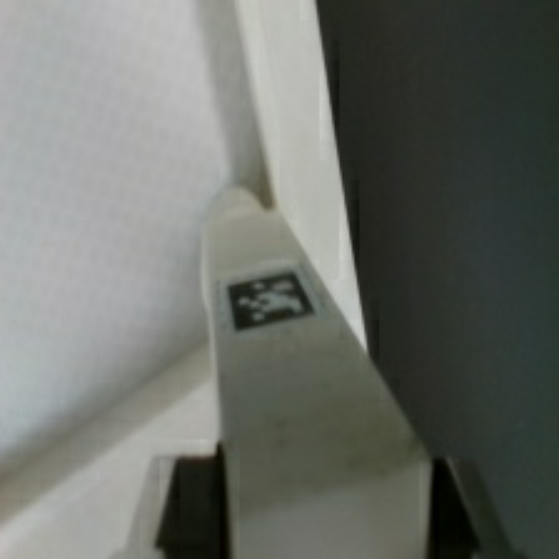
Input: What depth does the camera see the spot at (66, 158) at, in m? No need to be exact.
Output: 0.17 metres
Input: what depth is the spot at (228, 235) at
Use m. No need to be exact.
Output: 0.13 metres
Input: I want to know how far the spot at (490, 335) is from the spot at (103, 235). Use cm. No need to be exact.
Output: 21 centimetres
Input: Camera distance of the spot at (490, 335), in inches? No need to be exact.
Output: 9 inches
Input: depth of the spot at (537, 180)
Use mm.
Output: 214 millimetres
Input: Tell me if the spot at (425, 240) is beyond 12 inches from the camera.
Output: no
